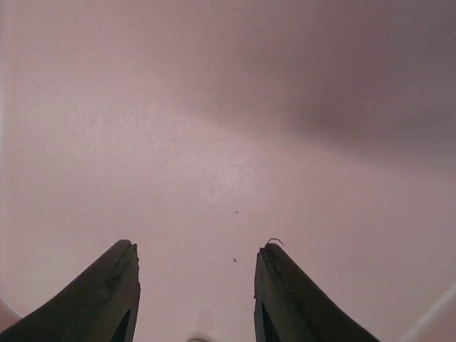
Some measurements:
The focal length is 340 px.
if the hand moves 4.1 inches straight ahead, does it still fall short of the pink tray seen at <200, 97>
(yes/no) No
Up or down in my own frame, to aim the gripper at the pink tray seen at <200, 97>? Up
